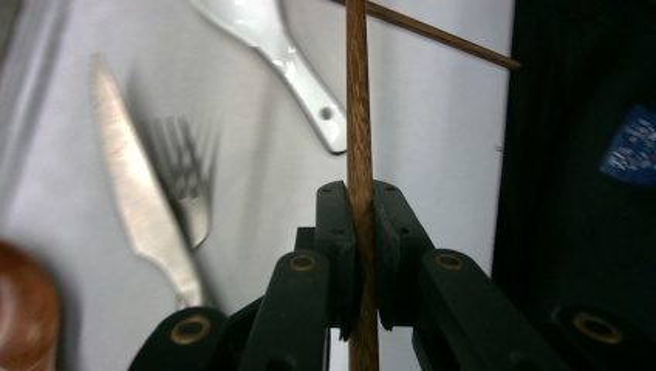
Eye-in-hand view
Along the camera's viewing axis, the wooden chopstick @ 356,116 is 10.6 centimeters out.
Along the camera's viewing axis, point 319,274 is 6.7 centimeters out.
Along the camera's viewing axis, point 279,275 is 6.7 centimeters out.
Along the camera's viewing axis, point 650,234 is 17.0 centimeters out.
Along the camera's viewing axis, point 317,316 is 5.5 centimeters out.
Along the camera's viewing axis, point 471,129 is 17.5 centimeters out.
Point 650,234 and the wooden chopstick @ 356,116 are 17.4 centimeters apart.
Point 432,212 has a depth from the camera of 16.8 centimeters.
